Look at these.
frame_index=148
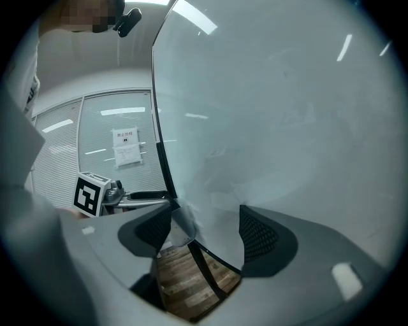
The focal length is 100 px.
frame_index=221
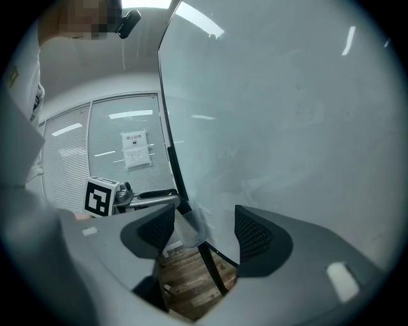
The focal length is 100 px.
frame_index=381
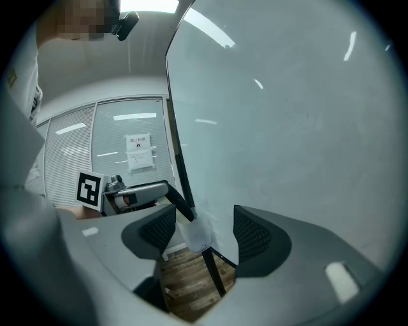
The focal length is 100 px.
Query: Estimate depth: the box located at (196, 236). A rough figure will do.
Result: Its depth is about 189 millimetres.
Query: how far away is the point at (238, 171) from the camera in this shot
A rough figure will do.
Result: Around 132 millimetres.
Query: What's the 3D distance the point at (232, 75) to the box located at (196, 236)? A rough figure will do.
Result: ~313 millimetres
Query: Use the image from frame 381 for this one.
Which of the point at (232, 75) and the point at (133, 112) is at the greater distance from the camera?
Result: The point at (133, 112) is deeper.
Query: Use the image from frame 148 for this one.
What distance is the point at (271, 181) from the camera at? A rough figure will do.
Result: About 73 millimetres from the camera.
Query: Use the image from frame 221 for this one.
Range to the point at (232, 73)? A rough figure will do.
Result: Depth: 87 millimetres.
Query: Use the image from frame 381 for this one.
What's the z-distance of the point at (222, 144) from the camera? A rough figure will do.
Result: Depth: 151 millimetres.
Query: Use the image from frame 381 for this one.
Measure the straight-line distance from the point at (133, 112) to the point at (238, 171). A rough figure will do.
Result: Roughly 1674 millimetres in a straight line.
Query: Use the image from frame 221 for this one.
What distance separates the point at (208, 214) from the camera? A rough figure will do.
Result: Its depth is about 197 millimetres.
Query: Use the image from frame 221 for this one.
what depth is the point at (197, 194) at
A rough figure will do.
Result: It's about 218 millimetres away.
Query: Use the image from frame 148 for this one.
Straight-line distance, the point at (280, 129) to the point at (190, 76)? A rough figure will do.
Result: My estimate is 151 millimetres.
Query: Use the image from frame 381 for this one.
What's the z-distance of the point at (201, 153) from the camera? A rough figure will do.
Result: Depth: 205 millimetres.
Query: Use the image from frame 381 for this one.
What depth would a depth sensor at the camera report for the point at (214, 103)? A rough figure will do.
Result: It's roughly 146 millimetres from the lens.
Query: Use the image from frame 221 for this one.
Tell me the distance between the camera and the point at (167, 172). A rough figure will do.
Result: Roughly 1262 millimetres.
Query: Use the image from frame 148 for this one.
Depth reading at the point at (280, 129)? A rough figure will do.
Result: 60 millimetres, roughly.
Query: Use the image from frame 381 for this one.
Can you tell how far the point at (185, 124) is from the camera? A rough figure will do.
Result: Roughly 244 millimetres from the viewpoint.
